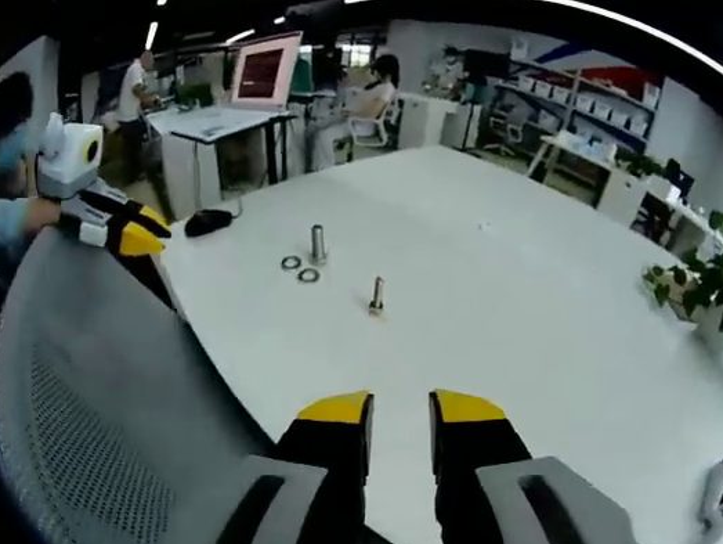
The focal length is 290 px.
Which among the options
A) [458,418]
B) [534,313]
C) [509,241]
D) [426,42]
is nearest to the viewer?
[458,418]

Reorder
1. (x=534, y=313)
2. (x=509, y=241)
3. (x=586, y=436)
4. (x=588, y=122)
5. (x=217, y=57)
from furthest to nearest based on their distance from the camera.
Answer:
(x=217, y=57) → (x=588, y=122) → (x=509, y=241) → (x=534, y=313) → (x=586, y=436)

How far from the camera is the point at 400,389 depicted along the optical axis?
12.62 inches

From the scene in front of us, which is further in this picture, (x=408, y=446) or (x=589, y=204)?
(x=589, y=204)

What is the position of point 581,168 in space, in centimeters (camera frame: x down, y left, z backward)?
(-170.4, -357.0, -356.9)

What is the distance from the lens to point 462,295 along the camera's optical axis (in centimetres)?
45.1

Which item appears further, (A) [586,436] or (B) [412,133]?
(B) [412,133]

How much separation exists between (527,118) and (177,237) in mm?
5735

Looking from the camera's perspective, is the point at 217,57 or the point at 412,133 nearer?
the point at 412,133

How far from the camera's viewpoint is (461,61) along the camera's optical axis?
4048mm

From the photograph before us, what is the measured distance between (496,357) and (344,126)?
231.8 cm

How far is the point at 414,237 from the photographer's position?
578 millimetres

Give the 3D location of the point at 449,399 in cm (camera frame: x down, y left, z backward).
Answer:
(4.7, -3.1, -9.5)

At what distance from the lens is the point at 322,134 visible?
85.28 inches

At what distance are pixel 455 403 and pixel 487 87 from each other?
454.8cm

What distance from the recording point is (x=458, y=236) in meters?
0.60

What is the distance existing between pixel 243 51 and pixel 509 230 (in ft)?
3.38

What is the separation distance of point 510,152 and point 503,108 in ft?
3.39

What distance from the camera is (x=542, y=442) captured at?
251 mm

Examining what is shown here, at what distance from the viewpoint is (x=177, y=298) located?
0.41 metres

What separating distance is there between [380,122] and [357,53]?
463.0 cm

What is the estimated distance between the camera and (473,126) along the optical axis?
3771 mm

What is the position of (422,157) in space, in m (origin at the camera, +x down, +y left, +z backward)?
(-0.440, -0.227, -1.039)
